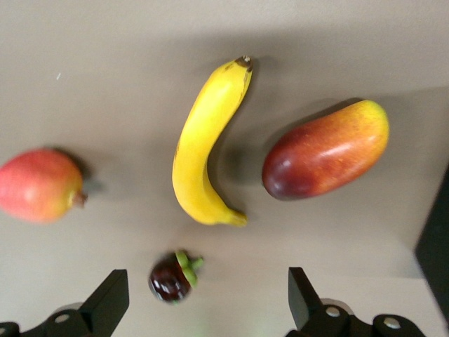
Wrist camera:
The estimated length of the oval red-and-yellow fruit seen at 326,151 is 11.4 centimeters.
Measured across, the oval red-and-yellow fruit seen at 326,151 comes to 6.3 centimeters.
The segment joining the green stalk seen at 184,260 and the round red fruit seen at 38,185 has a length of 19.6 centimeters.
